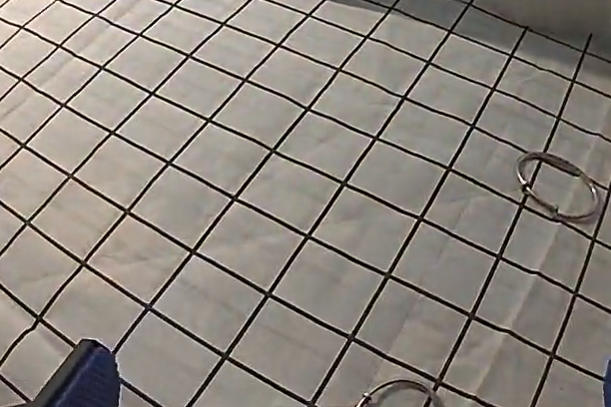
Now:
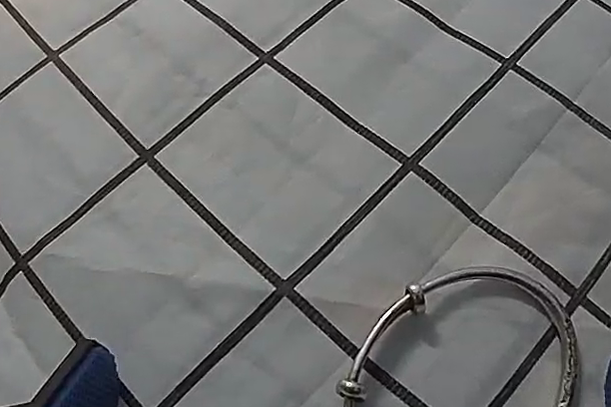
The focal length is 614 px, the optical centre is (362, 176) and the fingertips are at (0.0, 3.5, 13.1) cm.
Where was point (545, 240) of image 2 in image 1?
[418, 360]
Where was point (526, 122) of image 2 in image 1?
[399, 305]
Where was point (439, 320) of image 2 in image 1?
[379, 403]
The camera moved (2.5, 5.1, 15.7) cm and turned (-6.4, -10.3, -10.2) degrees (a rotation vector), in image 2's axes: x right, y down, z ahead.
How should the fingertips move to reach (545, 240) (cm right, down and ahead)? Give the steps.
Match in image 1: (418, 360)
Lens distortion: too large to triangulate
Depth ≈ 12.7 cm
Right of the camera = (x - centre x) * depth / focal length = (545 - 362) * 12.7 / 614 = 3.8 cm
Down from the camera = (y - centre y) * depth / focal length = (240 - 176) * 12.7 / 614 = 1.3 cm
From the fingertips = (right, down, depth) - fingertips = (3.8, 1.3, 12.7) - (0.0, 3.5, 13.1) = (3.8, -2.2, -0.4) cm
Between the fingers? no
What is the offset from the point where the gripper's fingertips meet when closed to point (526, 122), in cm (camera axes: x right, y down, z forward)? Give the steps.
Match in image 1: (399, 305)
Lens distortion: small
Without the rotation = (399, 305) rotated by (6.4, 10.3, 10.2) degrees = (492, 252)
Disparity in y = 252 - 122 = 130 px
Pixels from centre = 252 - 176 = 76 px
Depth = (focal length * move down - pixels from centre * move ahead) / disparity = (614 * 5.1 - 76 * 15.7) / 130 = (3131.4 - 1193.2) / 130 = 1938.2 / 130 = 14.9 cm
Right of the camera = (x - centre x) * depth / focal length = (526 - 362) * 14.9 / 614 = 4.0 cm
Down from the camera = (y - centre y) * depth / focal length = (122 - 176) * 14.9 / 614 = -1.3 cm
From the fingertips = (right, down, depth) - fingertips = (4.0, -1.3, 14.9) - (0.0, 3.5, 13.1) = (4.0, -4.8, 1.8) cm
Between the fingers? no
